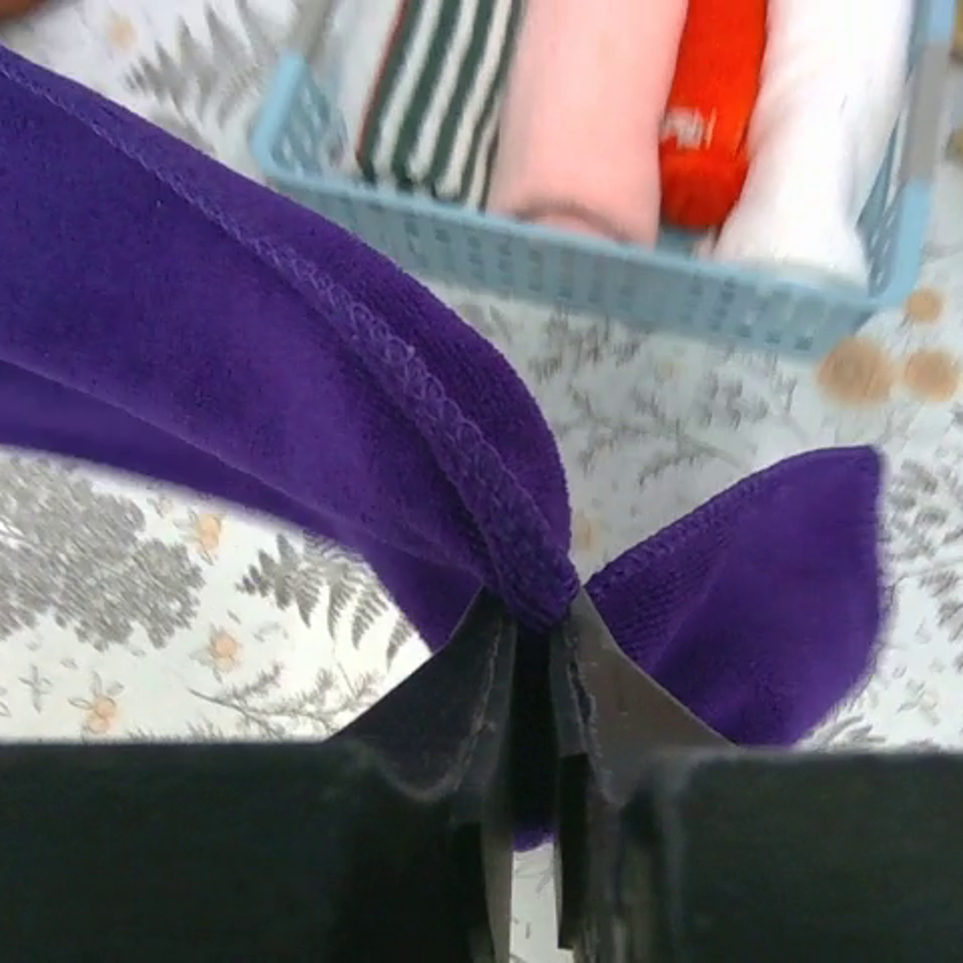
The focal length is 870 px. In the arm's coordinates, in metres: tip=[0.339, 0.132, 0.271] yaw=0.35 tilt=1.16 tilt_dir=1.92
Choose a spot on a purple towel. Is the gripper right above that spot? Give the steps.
Purple towel: pixel (63, 301)
Spot straight below the gripper: (534, 593)
Offset right in the image ≈ -0.078 m
Offset up in the image ≈ 0.046 m
Image right, in the arm's axes = (cos(yaw), sin(yaw)) = (cos(0.35), sin(0.35)) = (0.939, 0.343)
Image up, in the arm's axes = (-sin(yaw), cos(yaw)) = (-0.343, 0.939)
Move = offset right × image right + offset up × image up = -0.078 × (0.939, 0.343) + 0.046 × (-0.343, 0.939) = (-0.089, 0.016) m
New position = tip + move = (0.339, 0.132) + (-0.089, 0.016) = (0.250, 0.148) m
Length of the move = √((-0.089)² + 0.016²) = 0.090 m
Lined up (within 0.02 m)? 0.090 ≥ 0.02, so no
